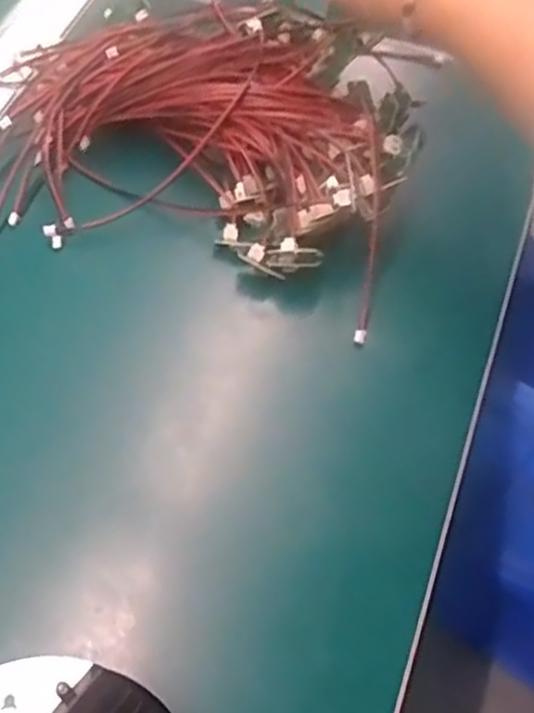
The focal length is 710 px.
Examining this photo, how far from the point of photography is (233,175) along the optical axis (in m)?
0.438

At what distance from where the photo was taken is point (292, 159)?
0.433m

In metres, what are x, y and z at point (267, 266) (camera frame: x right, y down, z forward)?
(-0.001, -0.050, 0.419)

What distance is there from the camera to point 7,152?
451mm

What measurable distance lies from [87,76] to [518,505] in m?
0.555

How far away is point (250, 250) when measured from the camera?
42.5cm

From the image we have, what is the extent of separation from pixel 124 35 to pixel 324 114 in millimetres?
152

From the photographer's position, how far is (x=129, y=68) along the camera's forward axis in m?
0.461

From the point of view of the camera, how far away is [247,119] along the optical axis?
1.451ft

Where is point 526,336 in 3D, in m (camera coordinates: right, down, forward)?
(0.201, -0.013, 0.581)

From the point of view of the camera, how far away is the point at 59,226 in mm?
432

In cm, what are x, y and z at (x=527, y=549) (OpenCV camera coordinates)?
(27.8, 20.9, 76.7)

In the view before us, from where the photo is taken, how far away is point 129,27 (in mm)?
499

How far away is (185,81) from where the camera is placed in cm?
45.5

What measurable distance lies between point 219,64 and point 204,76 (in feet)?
0.037
